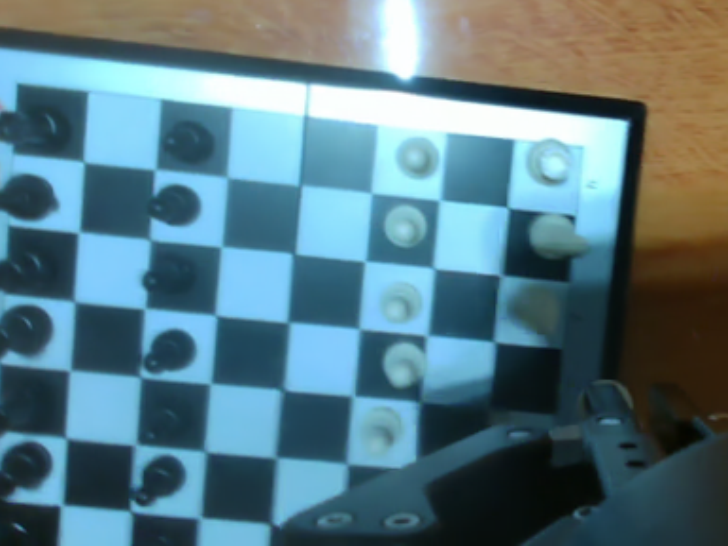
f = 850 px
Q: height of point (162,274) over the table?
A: ~2.4 cm
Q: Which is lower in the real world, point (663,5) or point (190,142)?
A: point (663,5)
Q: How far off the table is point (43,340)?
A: ~1.5 cm
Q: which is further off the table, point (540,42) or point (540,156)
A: point (540,156)
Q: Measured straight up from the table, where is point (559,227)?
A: ~1.9 cm
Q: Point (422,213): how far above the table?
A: ~1.5 cm
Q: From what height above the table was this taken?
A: ~29.1 cm
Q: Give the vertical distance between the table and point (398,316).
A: ~1.8 cm
